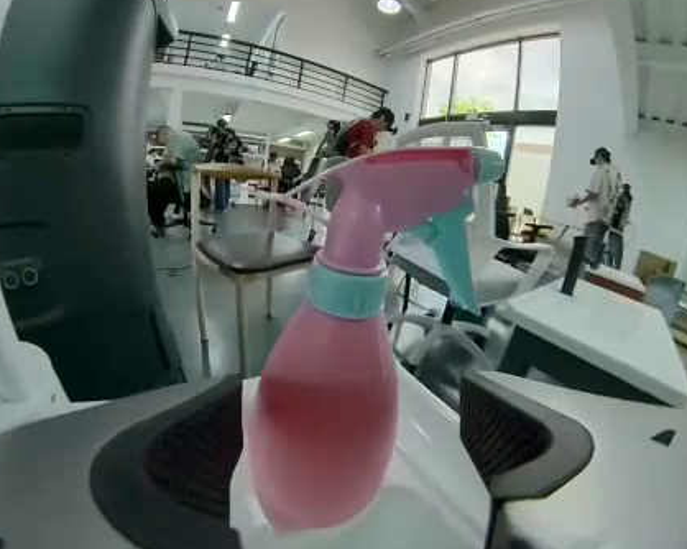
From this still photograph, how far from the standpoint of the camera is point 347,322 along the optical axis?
0.306 ft

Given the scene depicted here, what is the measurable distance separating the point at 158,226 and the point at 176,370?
8.335 ft

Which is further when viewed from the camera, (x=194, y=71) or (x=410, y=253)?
(x=194, y=71)

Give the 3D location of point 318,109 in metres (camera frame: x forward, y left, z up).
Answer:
(5.154, 0.629, 3.879)

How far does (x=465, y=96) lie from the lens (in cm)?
435.0

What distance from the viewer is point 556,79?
2760mm

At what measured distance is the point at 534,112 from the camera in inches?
128.42

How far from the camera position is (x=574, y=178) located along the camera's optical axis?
284.0 centimetres

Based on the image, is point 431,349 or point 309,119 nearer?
point 431,349

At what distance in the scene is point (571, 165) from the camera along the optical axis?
2.839 meters

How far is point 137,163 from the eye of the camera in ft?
0.951

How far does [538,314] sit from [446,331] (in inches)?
23.40

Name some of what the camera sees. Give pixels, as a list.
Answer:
- bottle (321,401)

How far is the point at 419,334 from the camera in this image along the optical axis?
1.181 metres

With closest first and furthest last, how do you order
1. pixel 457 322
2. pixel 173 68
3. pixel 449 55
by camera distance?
pixel 457 322 → pixel 173 68 → pixel 449 55

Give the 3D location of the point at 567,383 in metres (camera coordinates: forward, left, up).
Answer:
(0.379, -0.453, -0.231)

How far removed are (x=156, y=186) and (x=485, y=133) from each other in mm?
2636

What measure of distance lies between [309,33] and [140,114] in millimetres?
6518
